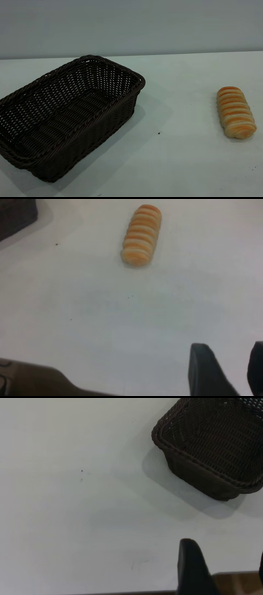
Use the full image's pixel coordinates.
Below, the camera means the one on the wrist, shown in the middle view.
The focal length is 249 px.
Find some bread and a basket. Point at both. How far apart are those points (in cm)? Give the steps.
Bread: pixel (140, 235), depth ~ 48.4 cm
Basket: pixel (14, 216), depth ~ 49.2 cm
Difference in the image plane ~ 24.9 cm
Depth difference = 49.2 - 48.4 = 0.8 cm
Distance = sqrt(difference in the image plane**2 + depth difference**2) = sqrt(24.9**2 + 0.8**2) = 24.9 cm
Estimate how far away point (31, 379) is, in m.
0.404
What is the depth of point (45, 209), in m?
0.562
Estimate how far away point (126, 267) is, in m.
0.500
